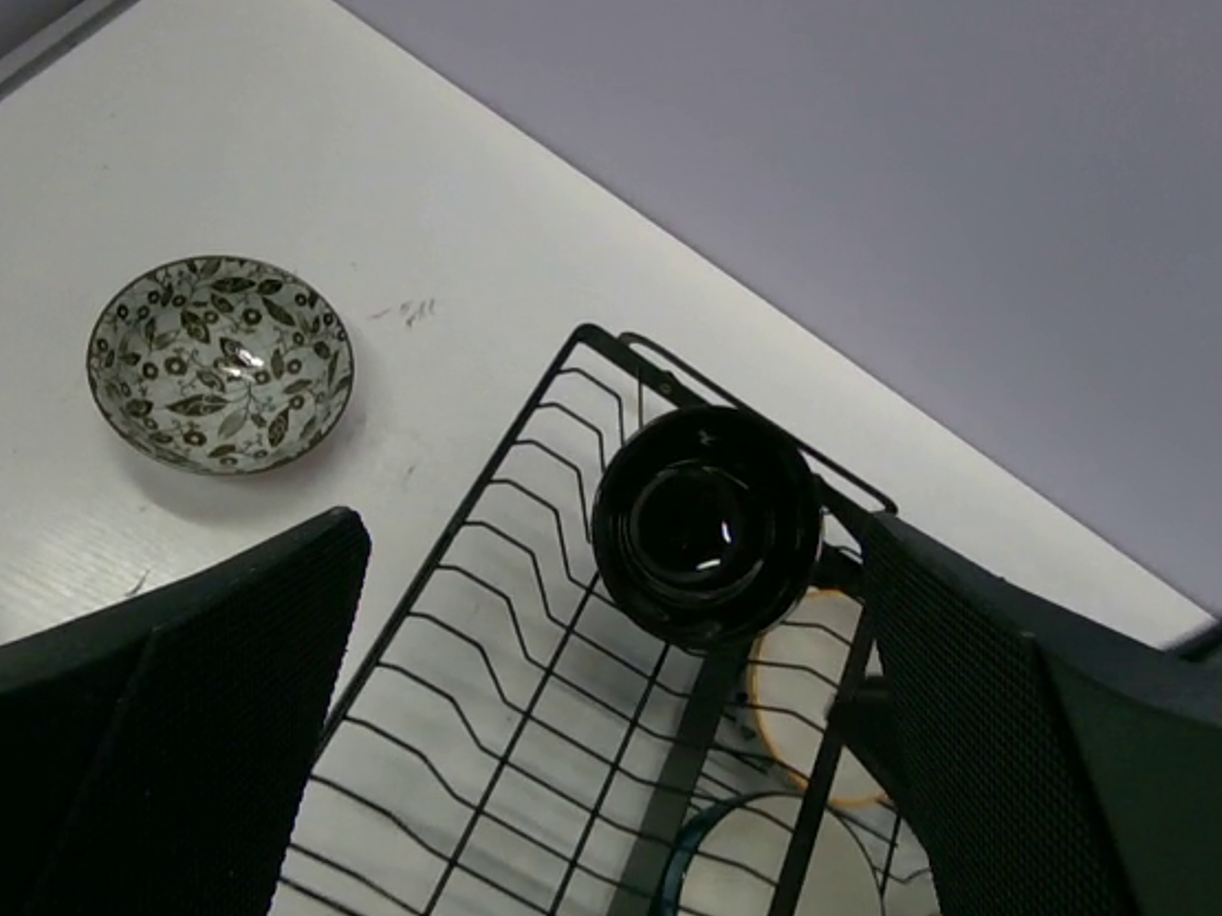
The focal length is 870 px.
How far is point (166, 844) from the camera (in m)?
0.09
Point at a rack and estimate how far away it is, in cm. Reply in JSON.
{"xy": [522, 749], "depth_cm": 46.2}
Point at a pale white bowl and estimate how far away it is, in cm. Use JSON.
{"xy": [795, 661], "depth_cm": 46.9}
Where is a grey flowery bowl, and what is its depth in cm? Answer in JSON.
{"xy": [219, 366], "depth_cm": 45.9}
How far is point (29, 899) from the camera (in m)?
0.07
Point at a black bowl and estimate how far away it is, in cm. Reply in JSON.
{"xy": [707, 514], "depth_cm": 43.3}
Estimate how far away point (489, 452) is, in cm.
51.7
